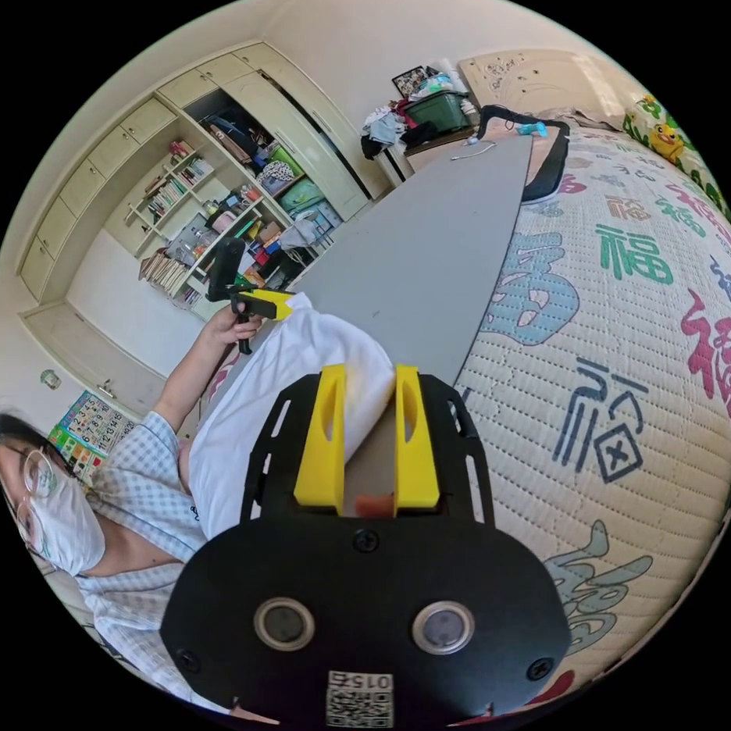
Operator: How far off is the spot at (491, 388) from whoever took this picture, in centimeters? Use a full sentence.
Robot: From where the picture was taken, the spot at (491, 388) is about 16.3 centimetres away.
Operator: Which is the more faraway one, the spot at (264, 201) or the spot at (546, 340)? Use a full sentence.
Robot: As for the spot at (264, 201) and the spot at (546, 340), the farther away is the spot at (264, 201).
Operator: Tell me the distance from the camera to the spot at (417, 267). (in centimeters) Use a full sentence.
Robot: The spot at (417, 267) has a depth from the camera of 29.4 centimetres.
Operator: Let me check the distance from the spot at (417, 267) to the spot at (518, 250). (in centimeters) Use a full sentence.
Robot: The vector from the spot at (417, 267) to the spot at (518, 250) has a length of 14.2 centimetres.
